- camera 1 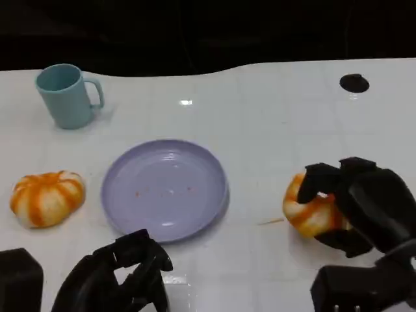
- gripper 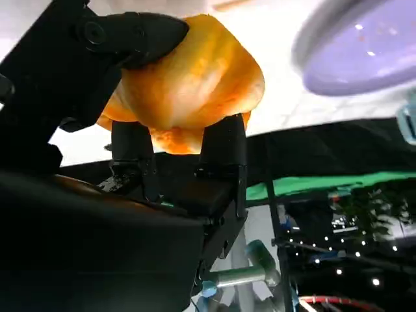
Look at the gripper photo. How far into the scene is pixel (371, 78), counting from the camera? ~0.313 m
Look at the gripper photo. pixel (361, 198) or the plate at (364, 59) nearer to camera the plate at (364, 59)
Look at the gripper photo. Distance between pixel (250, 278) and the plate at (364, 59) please ~1.140 m
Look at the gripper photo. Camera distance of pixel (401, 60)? ~0.288 m
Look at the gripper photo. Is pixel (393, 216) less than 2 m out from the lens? no
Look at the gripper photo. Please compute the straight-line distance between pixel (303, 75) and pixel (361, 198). ~4.221 m
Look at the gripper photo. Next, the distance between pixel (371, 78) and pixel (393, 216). ~4.336 m
